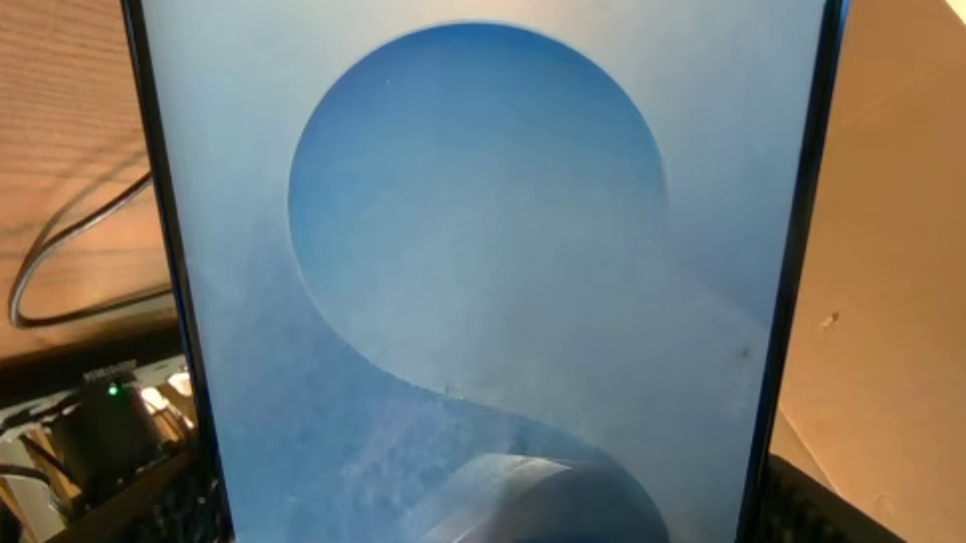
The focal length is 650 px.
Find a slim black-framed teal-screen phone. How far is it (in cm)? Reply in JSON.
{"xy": [487, 92], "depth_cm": 7.1}
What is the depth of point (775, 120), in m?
0.07
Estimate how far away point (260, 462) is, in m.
0.09
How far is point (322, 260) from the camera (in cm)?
7.7
